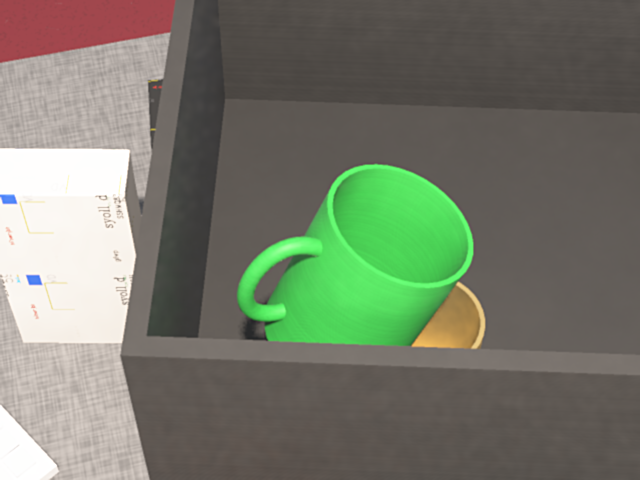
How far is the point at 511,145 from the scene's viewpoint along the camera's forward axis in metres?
1.03

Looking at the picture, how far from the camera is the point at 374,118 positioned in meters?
1.04

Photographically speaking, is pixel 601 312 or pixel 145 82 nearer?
pixel 601 312

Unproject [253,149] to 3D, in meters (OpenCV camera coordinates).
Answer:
(-0.056, -0.076, 1.022)

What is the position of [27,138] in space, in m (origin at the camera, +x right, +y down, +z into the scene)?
(-0.247, -0.086, 1.030)

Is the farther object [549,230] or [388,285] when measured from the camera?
[549,230]

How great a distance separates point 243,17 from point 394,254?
11.82 inches

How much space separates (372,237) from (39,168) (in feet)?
0.71

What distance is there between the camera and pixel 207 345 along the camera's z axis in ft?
2.15

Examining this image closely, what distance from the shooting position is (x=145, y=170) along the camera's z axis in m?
1.01

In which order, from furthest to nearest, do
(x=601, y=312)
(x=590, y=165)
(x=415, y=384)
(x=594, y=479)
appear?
(x=590, y=165)
(x=601, y=312)
(x=594, y=479)
(x=415, y=384)

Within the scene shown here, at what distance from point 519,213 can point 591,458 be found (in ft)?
0.98

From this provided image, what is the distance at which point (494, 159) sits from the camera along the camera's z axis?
101.8cm

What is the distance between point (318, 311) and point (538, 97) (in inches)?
16.44

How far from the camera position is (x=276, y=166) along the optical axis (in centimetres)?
101.1

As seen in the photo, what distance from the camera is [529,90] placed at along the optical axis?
1.03 meters

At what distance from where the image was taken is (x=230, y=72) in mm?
1029
